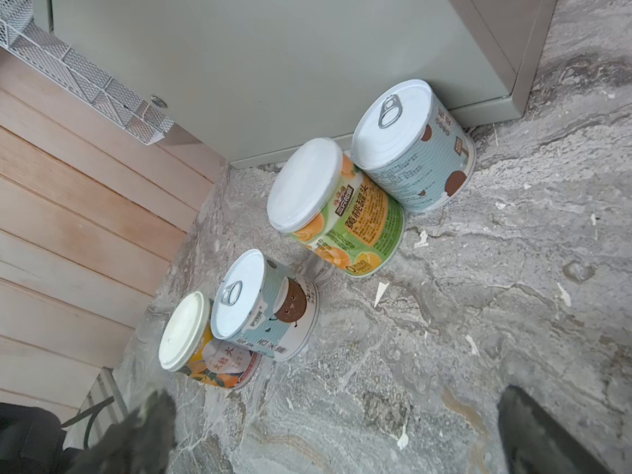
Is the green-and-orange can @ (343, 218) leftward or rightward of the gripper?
Easy: right.
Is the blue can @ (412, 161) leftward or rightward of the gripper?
Easy: right.
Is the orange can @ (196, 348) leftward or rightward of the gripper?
Easy: left.
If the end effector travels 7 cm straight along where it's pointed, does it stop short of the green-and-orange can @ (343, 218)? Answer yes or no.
yes
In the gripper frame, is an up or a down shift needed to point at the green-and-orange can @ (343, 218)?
Go down.
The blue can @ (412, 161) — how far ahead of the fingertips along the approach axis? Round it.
17 cm or so.
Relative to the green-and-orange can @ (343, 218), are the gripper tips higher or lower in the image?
In the image, the gripper tips appear lower than the green-and-orange can @ (343, 218).
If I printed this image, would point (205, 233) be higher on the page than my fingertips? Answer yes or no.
Yes.
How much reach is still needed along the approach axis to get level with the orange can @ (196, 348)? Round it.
Roughly 16 cm.
